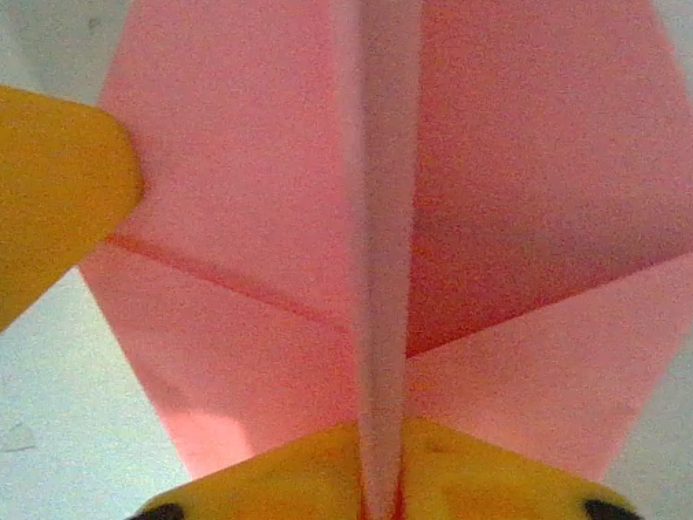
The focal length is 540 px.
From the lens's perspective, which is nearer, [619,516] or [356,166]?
[619,516]

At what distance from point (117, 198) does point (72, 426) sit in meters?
0.07

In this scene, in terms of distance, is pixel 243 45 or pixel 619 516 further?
pixel 243 45

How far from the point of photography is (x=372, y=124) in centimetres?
9.0

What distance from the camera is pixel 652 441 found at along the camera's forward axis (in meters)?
0.09

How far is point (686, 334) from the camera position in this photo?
8.2 cm

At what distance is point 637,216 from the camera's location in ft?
0.27

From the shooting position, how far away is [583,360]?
3.41 inches

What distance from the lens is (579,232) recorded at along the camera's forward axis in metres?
0.08

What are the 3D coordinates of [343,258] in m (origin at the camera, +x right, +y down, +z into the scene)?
(0.000, 0.000, 0.097)

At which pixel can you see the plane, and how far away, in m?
(258, 188), 0.099 m

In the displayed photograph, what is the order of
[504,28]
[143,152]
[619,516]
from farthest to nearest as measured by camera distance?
[143,152] → [504,28] → [619,516]

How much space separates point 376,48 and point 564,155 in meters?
0.04

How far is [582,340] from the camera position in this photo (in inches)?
3.39

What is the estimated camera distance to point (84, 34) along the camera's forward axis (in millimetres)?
115

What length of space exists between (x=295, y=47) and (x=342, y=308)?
46 millimetres

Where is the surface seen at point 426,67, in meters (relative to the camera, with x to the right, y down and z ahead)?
(0.013, -0.031, 0.086)

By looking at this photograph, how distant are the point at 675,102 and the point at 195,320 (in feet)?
0.30
